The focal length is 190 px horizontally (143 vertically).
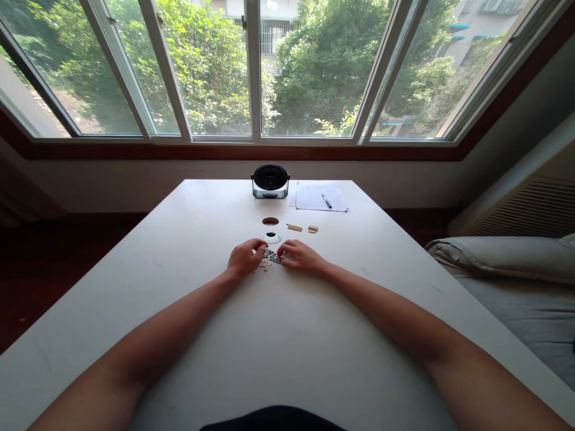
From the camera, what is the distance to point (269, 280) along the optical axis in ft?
1.412

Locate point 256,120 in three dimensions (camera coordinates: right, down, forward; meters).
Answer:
(-0.195, -0.789, 1.145)

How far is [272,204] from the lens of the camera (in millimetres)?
798

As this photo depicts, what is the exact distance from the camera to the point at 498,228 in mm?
1704

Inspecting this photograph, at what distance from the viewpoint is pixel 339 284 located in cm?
40.1

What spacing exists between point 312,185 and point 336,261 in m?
0.584

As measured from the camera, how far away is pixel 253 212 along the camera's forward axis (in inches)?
28.53

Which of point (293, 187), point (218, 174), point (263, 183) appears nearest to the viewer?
point (263, 183)

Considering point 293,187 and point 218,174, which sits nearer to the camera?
point 293,187

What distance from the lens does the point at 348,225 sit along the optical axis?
0.669 metres

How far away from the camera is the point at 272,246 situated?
558 millimetres

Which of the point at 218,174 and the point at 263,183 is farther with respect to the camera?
the point at 218,174

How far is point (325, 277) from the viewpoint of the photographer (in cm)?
41.7

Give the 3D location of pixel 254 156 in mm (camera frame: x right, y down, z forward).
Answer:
(-318, -749, 1749)

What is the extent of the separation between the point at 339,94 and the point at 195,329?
1045.7 centimetres

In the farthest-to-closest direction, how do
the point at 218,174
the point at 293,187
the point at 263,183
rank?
the point at 218,174 > the point at 293,187 > the point at 263,183

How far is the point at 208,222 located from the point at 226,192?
11.75 inches

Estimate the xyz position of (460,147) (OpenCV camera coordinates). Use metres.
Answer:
(1.366, -0.717, 1.597)

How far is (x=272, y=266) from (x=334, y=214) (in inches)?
14.63

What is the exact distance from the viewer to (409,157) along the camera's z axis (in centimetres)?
184.3

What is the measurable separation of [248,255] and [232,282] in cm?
8.2

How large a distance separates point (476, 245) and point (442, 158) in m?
1.282
